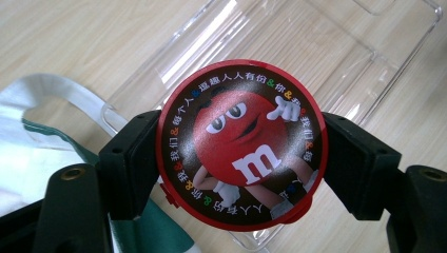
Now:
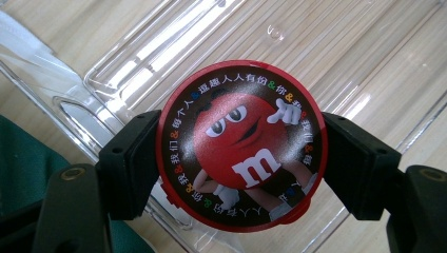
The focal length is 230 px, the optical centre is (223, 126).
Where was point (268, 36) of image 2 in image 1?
hidden
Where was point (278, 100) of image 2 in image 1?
moved
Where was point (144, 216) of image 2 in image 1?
[180, 220]
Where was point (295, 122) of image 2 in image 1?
moved
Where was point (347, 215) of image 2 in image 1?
[323, 212]
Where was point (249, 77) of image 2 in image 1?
moved
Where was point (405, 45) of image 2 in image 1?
[352, 90]
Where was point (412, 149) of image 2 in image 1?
hidden
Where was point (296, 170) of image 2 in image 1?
moved
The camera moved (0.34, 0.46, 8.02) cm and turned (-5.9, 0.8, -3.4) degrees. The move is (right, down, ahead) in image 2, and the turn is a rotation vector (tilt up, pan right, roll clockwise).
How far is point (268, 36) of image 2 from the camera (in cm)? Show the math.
Same point in image 1: hidden, so can't triangulate
Estimated depth ≈ 17.5 cm
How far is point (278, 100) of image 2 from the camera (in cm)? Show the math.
Same point in image 1: it moved, so can't triangulate
Estimated depth ≈ 8.6 cm
